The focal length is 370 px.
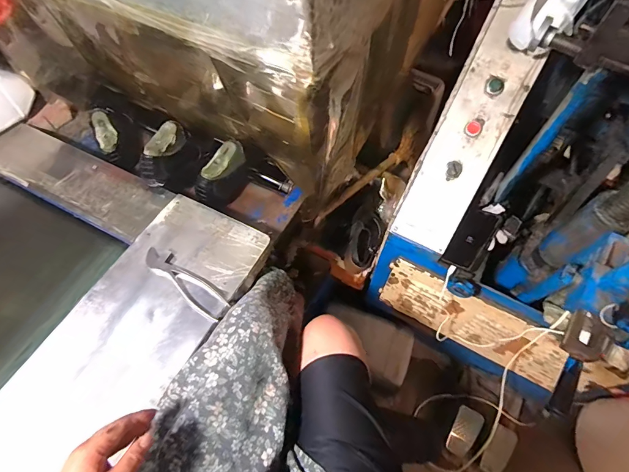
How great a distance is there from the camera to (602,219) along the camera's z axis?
0.627 meters

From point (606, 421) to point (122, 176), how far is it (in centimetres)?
147.0

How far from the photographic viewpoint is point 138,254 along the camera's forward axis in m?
0.677

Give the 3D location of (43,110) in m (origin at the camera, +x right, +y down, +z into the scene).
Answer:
(-0.656, -0.304, 0.905)

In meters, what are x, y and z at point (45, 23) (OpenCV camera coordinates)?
(-0.555, -0.439, 0.771)

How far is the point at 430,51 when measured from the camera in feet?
6.255

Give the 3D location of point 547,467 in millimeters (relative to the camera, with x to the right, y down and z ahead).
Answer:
(735, 732, 1181)

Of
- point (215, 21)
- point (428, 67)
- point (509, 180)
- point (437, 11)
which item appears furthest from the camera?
point (428, 67)

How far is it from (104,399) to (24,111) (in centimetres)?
72.4

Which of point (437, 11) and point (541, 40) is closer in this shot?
point (541, 40)

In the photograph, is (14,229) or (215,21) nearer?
(215,21)

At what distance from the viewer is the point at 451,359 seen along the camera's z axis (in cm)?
131.1

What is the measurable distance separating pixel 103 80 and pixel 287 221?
0.666m

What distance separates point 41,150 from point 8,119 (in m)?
0.087

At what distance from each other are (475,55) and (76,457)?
0.906m

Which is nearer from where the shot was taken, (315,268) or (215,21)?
(215,21)

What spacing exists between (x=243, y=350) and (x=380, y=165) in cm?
88.8

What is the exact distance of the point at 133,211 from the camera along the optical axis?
0.739 m

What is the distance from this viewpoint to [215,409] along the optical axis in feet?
1.675

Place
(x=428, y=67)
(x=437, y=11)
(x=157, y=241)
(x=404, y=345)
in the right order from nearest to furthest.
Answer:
(x=157, y=241)
(x=437, y=11)
(x=404, y=345)
(x=428, y=67)

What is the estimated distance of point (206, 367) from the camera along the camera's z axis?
0.543 meters

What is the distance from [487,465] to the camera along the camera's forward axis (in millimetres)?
1126

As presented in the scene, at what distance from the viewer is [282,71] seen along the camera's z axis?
533 mm
